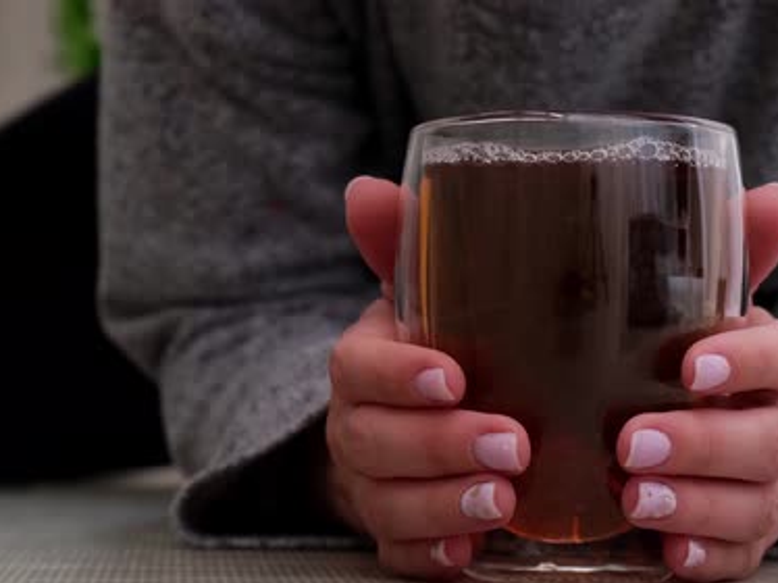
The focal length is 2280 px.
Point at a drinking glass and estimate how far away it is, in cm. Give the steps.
Location: (571, 300)
Edges: (566, 571), (571, 113)
Size in the image = √((571 - 566)² + (571 - 113)²) = 458 px
Physical size ≈ 12.3 cm
Depth = focal length · physical size / size in the image = 2280 · 12.3 / 458 = 61.2 cm
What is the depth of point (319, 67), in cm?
83.3
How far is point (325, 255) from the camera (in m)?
0.837
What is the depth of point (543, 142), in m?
0.603
